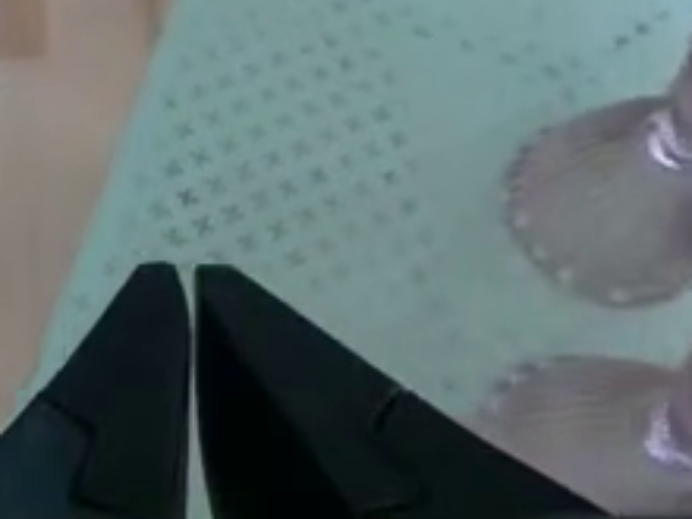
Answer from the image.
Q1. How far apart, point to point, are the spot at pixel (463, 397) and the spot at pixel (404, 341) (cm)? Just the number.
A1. 2.4

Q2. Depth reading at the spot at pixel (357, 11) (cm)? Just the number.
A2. 38.7

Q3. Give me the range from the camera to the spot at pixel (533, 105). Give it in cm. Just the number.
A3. 39.2

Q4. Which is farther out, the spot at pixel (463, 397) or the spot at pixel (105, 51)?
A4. spot at pixel (105, 51)

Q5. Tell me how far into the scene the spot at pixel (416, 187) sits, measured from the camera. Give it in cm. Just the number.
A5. 36.5

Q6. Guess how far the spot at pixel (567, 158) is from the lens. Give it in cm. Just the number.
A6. 35.7

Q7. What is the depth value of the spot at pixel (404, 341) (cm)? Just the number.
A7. 34.2

